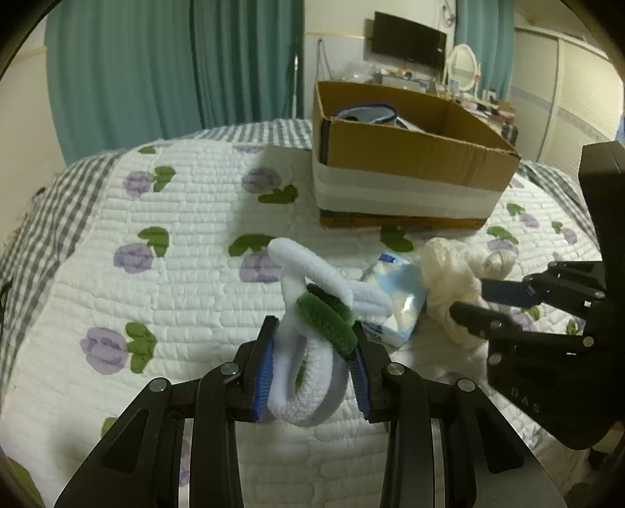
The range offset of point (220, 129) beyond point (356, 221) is 17.6cm.
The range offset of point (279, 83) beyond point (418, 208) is 140.5cm.
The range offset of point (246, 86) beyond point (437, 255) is 142.2cm.
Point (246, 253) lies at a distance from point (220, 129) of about 35.0cm.
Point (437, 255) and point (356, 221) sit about 9.6cm from each other.
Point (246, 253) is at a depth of 21.6cm.
